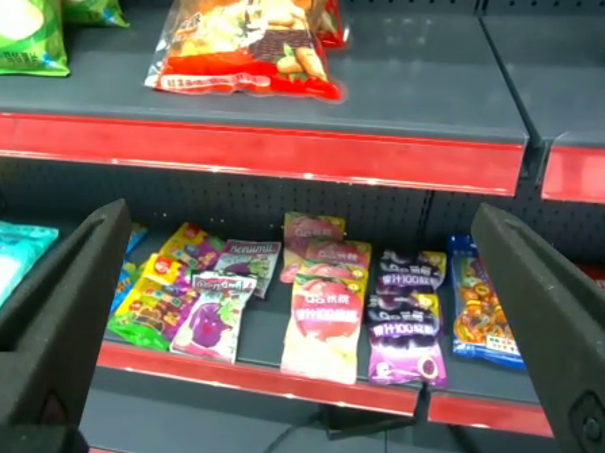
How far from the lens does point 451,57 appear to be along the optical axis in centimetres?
47.6

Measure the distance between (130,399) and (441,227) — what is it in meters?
0.766

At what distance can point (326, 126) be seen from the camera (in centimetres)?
36.8

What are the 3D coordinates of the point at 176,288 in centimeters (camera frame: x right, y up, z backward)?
(-21.0, -10.4, -72.6)

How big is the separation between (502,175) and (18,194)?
92.4 centimetres

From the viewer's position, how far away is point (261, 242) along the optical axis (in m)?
0.811

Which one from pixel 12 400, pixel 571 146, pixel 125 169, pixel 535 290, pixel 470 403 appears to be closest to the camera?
pixel 12 400

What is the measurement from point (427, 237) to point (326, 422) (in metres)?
0.453

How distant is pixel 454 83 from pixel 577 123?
10.9cm

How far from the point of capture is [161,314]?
2.253ft

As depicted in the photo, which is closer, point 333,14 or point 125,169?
point 333,14

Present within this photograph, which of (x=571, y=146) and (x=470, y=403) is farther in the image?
(x=470, y=403)

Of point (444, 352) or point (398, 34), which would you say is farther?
point (444, 352)

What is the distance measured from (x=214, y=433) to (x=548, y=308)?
3.189 ft

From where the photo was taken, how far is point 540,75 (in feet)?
1.462

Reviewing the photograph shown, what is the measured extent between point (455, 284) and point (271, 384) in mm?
328

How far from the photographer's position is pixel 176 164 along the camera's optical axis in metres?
0.383

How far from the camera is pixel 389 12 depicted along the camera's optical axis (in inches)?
22.63

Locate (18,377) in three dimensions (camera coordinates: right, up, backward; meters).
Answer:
(-0.048, -0.026, -0.071)

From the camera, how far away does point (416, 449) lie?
3.065 ft

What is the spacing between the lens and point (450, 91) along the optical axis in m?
0.418

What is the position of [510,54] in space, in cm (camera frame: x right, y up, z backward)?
(21.6, 17.8, -48.1)

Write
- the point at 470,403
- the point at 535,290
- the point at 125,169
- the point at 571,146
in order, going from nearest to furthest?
the point at 535,290
the point at 571,146
the point at 470,403
the point at 125,169
